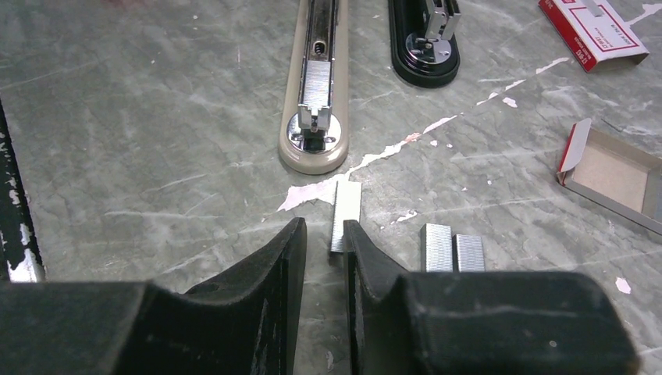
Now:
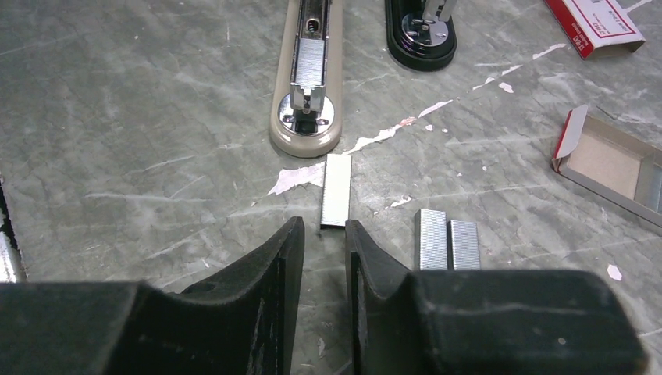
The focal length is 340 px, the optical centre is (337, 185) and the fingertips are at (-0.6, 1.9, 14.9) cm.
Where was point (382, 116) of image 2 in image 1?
[387, 132]
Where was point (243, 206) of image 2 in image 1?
[254, 222]
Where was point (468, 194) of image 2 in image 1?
[474, 208]
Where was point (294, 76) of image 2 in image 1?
[302, 97]
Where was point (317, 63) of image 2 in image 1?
[323, 84]
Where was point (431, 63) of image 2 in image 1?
[435, 80]
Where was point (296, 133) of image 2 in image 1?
[304, 151]
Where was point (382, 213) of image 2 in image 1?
[388, 228]
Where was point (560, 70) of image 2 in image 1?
[563, 84]
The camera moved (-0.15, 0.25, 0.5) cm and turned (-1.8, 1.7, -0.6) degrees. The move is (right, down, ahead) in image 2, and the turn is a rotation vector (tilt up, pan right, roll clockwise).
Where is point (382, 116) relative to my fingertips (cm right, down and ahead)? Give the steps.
Same point in image 1: (387, 132)
Lens distortion: small
Corrected for the turn = (387, 132) rotated by (1.8, -1.7, 0.6) degrees = (378, 122)
Shift in y = 122 - 116 = 6 px, too small to triangulate
Depth ≈ 18.4 cm
Right of the camera = (x - centre x) × depth / focal length = (382 - 337) × 18.4 / 340 = 2.4 cm
Down from the camera = (y - centre y) × depth / focal length = (116 - 185) × 18.4 / 340 = -3.7 cm
Offset = (right, down, depth) - fingertips = (2.4, -3.7, 18.4) - (-0.6, 1.9, 14.9) = (3.0, -5.6, 3.5) cm
Is that point where the fingertips would close? no
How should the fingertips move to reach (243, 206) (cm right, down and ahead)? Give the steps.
Same point in image 1: (254, 222)
Lens distortion: small
Corrected for the turn = (254, 222) rotated by (1.8, -1.7, 0.6) degrees = (243, 211)
Shift in y = 211 - 206 = 5 px, too small to triangulate
Depth ≈ 15.7 cm
Right of the camera = (x - centre x) × depth / focal length = (243 - 337) × 15.7 / 340 = -4.3 cm
Down from the camera = (y - centre y) × depth / focal length = (206 - 185) × 15.7 / 340 = 1.0 cm
Offset = (right, down, depth) - fingertips = (-4.3, 1.0, 15.7) - (-0.6, 1.9, 14.9) = (-3.7, -0.9, 0.8) cm
Is that point where the fingertips would close? maybe
